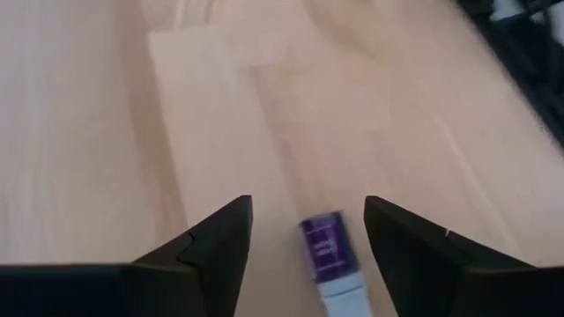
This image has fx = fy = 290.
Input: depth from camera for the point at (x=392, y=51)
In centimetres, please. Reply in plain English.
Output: Somewhere near 17.8 centimetres.
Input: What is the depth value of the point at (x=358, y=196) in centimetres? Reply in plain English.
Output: About 13.9 centimetres from the camera.
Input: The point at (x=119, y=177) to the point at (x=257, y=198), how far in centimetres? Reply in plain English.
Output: I'd say 6.3 centimetres.
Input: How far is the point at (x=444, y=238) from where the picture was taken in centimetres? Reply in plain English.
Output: I'd estimate 7.0 centimetres.
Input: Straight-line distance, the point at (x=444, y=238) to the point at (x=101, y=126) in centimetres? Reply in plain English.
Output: Estimated: 14.7 centimetres.
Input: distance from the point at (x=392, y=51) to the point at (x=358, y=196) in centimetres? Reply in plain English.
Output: Estimated: 10.0 centimetres.
